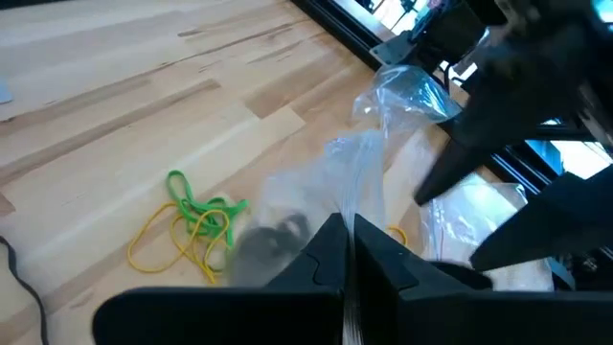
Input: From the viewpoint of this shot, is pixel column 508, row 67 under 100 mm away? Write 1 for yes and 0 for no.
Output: 0
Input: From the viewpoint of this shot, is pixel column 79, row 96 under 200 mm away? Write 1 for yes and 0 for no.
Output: 0
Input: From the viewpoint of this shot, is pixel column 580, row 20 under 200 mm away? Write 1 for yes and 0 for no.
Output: 1
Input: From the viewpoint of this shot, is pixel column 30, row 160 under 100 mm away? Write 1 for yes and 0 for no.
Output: 0
